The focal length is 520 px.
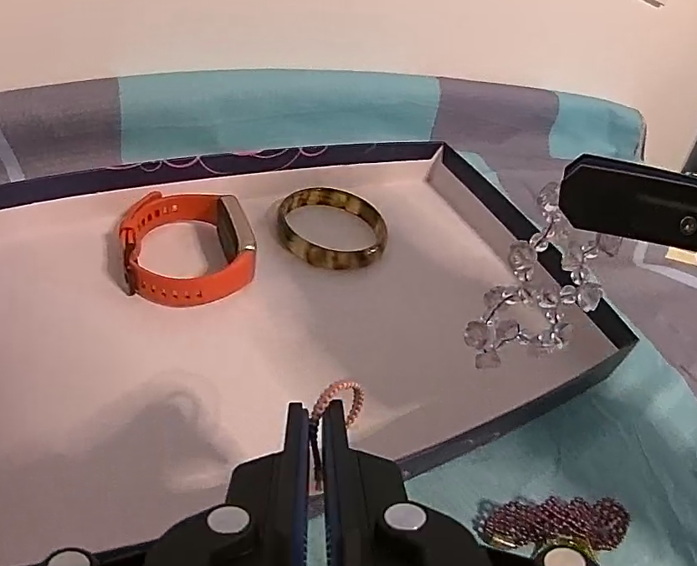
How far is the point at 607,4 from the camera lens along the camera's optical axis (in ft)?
1.461

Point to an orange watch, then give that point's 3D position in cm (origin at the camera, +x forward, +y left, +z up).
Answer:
(183, 252), at (24.3, 8.1, 1.5)

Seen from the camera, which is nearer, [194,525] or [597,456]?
[194,525]

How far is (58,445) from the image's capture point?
0.516 feet

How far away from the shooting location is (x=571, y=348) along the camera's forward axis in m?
0.262

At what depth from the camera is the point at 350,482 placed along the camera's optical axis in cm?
9.0

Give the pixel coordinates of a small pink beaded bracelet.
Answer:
(335,393)

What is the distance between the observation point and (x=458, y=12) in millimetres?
379

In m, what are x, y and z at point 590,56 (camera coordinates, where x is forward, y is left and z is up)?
(0.487, -0.272, 0.250)

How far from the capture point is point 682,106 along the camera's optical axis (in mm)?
664

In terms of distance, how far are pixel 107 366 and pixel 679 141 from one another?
0.910 metres

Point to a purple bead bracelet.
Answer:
(556, 522)

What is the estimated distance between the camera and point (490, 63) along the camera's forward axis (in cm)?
43.2

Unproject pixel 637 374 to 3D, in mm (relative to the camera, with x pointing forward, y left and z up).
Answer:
(261, -168, -52)

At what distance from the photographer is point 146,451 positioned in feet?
0.547

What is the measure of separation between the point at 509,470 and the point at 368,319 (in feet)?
0.312

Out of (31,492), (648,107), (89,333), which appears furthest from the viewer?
(648,107)

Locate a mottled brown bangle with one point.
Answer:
(332, 242)

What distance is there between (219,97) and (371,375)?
0.694ft

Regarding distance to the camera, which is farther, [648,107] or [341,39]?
[648,107]

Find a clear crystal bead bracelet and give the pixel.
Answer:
[535, 291]

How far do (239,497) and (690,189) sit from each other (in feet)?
0.443
